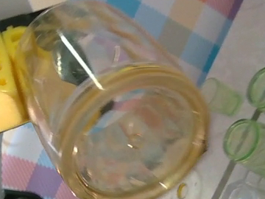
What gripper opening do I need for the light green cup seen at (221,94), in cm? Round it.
7
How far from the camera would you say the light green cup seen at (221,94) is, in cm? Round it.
66
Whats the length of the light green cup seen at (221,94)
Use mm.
103
